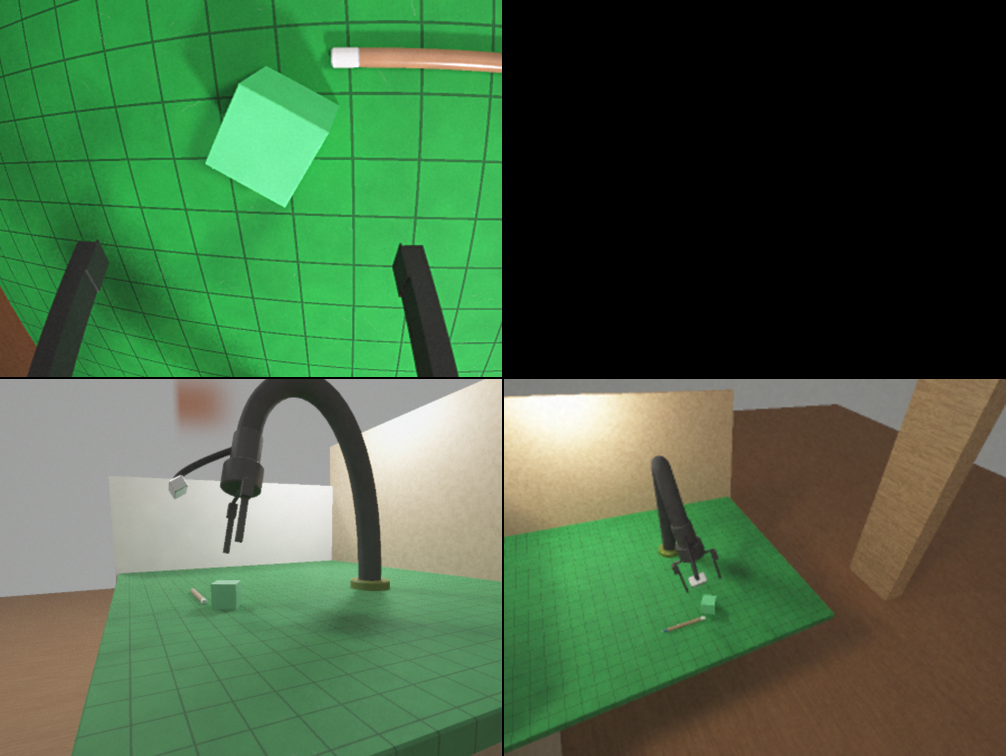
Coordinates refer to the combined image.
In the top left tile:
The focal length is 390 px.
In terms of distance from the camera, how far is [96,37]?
238 millimetres

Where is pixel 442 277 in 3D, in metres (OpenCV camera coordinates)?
(0.129, 0.062, 0.242)

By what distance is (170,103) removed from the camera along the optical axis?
244 mm

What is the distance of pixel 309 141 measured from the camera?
177 mm

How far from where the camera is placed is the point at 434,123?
0.199 metres

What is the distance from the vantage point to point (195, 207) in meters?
0.276

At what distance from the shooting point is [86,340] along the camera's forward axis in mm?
425

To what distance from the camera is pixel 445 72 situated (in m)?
0.184

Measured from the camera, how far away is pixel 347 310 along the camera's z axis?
27.9 centimetres
